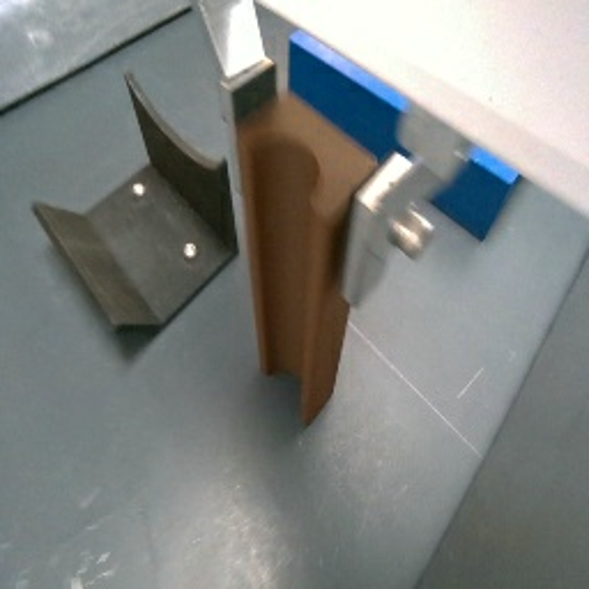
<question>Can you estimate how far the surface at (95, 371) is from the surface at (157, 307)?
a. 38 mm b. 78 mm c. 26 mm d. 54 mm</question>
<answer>d</answer>
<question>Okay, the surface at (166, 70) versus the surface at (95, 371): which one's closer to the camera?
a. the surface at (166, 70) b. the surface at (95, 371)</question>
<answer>b</answer>
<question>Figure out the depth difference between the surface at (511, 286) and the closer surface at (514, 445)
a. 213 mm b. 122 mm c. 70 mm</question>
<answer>c</answer>
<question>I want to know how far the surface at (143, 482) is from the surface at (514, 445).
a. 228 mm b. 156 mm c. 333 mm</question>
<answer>a</answer>
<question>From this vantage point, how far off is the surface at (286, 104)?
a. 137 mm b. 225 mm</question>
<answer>a</answer>
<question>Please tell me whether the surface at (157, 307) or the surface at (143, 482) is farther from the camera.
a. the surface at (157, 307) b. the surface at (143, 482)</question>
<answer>a</answer>
